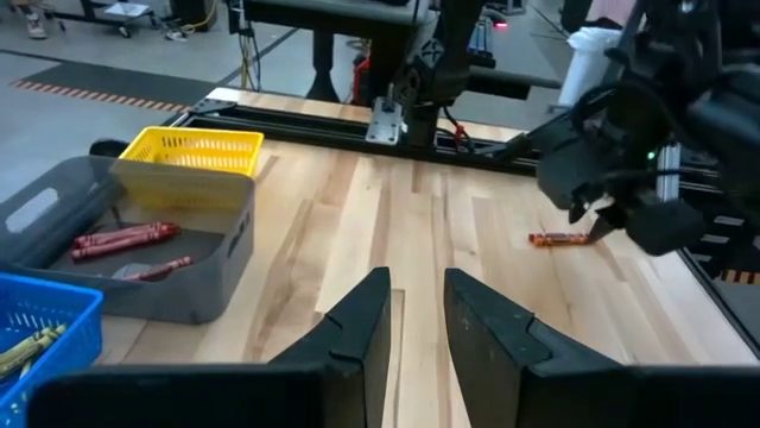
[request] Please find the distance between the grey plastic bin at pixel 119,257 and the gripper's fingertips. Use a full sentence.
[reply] Measured at the fingertips, my distance to the grey plastic bin at pixel 119,257 is 40.3 cm.
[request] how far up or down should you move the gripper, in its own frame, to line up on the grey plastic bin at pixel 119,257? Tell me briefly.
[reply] It's 11.8 cm down.
